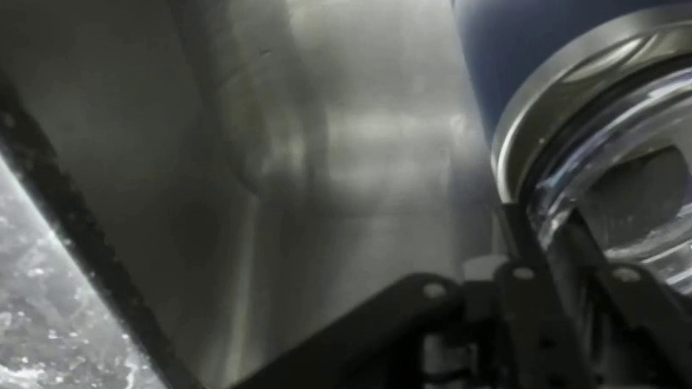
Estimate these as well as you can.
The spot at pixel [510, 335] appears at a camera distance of 9.8cm.
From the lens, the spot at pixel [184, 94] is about 22.5cm away.
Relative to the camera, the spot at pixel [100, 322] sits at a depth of 16.0cm.
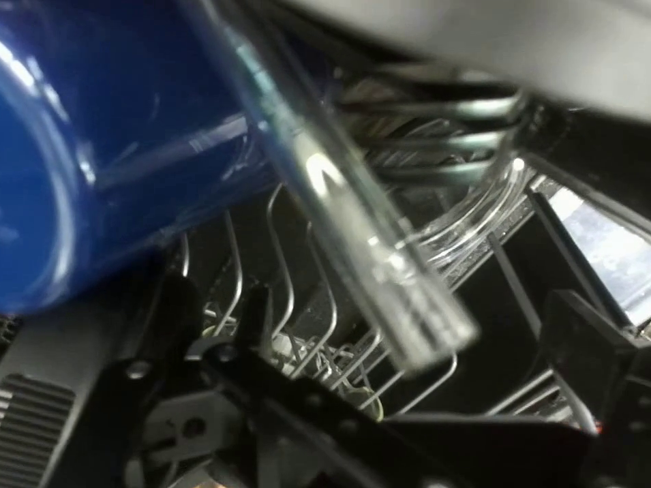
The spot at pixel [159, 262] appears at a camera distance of 13.7cm.
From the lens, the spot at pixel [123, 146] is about 8.5cm away.
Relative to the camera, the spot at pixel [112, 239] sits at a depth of 8.9cm.
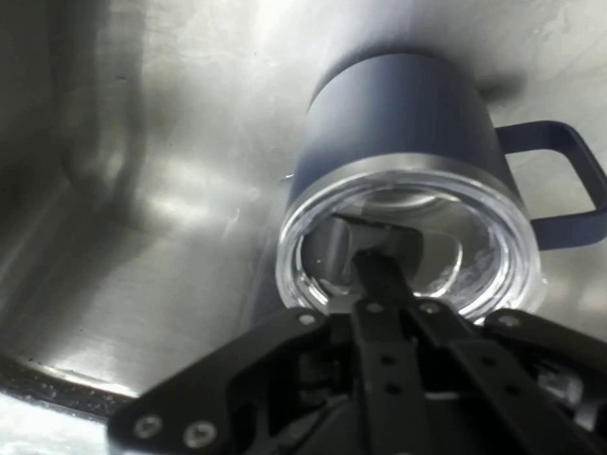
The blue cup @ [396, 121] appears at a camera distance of 17.2cm.
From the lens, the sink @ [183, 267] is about 26.2cm away.
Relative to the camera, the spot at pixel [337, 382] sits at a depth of 12.6cm.
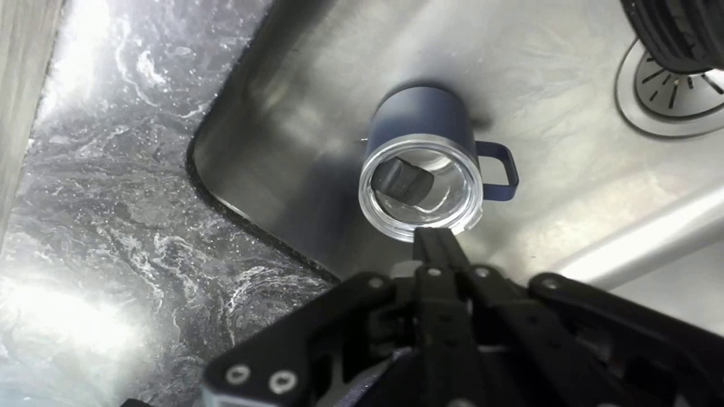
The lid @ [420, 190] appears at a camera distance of 31.0cm.
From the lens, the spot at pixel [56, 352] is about 46.1cm away.
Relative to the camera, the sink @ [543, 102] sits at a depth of 35.1cm.
